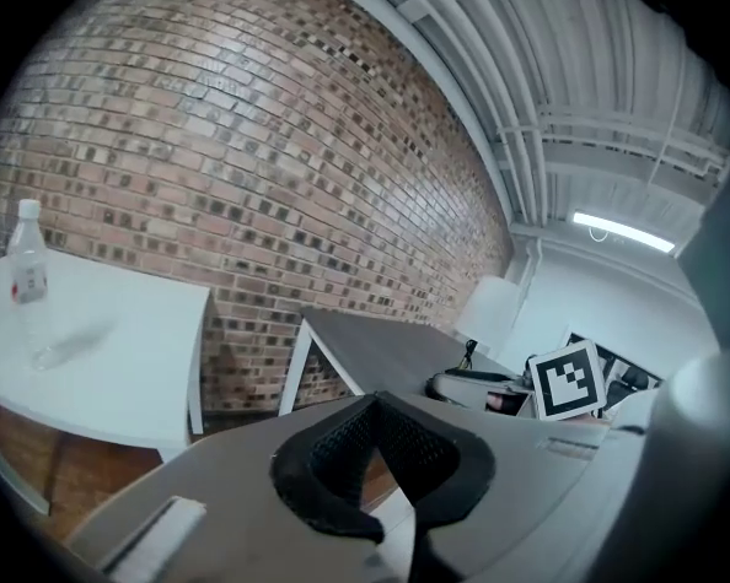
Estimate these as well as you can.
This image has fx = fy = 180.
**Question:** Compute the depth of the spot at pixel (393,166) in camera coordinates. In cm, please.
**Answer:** 86.5

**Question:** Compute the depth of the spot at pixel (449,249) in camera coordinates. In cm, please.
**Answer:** 141.6

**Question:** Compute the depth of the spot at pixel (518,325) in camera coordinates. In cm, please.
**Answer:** 249.1

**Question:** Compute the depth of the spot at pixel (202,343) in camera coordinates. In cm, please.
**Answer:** 60.7

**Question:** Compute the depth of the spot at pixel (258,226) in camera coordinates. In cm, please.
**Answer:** 62.3

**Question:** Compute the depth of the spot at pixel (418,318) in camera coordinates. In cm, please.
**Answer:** 147.1

